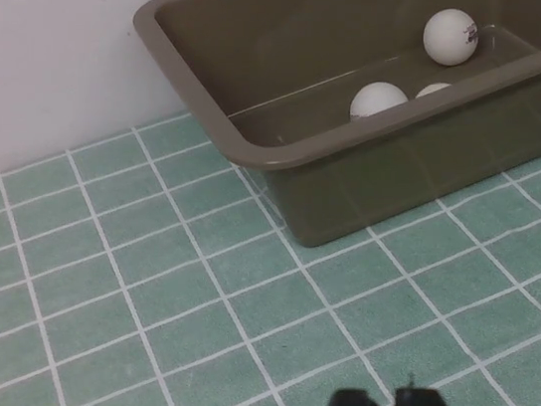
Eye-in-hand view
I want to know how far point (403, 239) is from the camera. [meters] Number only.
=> 0.526
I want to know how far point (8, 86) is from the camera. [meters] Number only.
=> 0.635
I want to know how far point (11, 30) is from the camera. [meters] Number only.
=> 0.615
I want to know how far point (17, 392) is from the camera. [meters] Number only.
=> 0.485
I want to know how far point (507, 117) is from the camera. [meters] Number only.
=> 0.515
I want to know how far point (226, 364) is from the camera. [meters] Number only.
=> 0.473
